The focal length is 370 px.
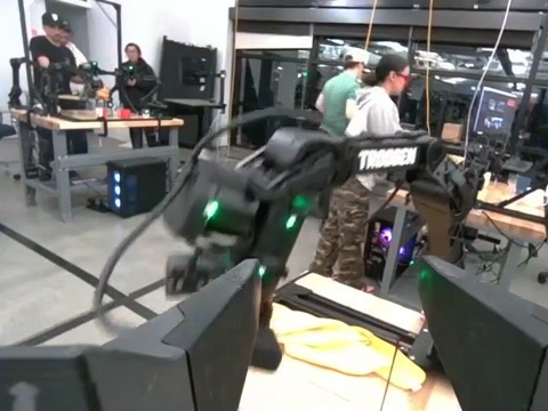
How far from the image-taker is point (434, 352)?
0.679 m

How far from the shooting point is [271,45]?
16.919ft

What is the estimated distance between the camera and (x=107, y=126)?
10.373 feet

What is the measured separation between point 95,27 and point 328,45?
2705 mm

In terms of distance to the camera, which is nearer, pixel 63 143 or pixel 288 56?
pixel 63 143

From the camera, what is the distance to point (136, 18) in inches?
157.66

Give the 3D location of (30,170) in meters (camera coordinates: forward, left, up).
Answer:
(3.352, 2.093, 0.299)

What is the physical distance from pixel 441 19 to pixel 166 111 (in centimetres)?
314.8

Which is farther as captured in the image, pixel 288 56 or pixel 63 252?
pixel 288 56

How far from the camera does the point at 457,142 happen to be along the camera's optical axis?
10.866 ft

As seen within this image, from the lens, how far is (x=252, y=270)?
0.100m

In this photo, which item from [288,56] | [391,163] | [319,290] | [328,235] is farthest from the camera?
[288,56]

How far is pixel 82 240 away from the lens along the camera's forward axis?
9.403ft

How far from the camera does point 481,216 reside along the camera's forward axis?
172.3 cm

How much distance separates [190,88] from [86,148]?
4.879 feet

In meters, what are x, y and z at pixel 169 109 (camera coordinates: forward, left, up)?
(3.875, 1.054, 0.984)

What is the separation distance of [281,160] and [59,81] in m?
3.504

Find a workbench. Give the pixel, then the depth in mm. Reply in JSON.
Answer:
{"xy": [85, 119], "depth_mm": 3092}
